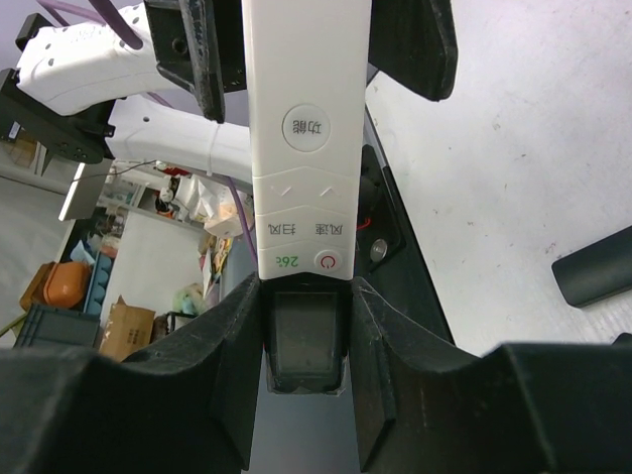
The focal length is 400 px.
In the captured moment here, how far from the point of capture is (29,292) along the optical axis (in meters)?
2.62

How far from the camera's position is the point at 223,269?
3.325ft

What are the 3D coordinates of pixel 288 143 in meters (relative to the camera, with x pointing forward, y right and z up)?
(0.107, -0.007, 0.025)

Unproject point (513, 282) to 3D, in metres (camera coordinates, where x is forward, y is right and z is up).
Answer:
(0.341, 0.170, -0.039)

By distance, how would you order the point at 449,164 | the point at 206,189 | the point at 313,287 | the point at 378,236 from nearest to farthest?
the point at 313,287 < the point at 449,164 < the point at 378,236 < the point at 206,189

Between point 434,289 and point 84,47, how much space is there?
0.39 metres

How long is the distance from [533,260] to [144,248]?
2822mm

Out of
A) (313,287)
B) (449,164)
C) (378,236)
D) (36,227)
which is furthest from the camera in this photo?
(36,227)

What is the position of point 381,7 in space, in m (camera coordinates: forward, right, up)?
(0.132, 0.022, 0.077)

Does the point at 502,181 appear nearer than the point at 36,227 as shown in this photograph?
Yes

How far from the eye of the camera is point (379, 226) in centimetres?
51.0

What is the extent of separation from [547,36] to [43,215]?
3.60 m

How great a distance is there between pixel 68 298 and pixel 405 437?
10.086ft

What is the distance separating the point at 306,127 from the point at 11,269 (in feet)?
11.67

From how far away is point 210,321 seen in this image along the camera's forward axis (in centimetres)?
9.6

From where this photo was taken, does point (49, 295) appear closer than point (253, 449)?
No

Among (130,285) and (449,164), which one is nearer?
(449,164)

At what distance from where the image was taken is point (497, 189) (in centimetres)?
38.4

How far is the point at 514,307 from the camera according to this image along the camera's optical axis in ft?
1.09

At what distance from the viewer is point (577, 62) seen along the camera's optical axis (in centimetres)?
35.1

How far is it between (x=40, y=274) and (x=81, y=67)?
2.93m

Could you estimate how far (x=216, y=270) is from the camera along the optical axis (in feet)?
3.49

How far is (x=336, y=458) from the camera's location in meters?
0.46
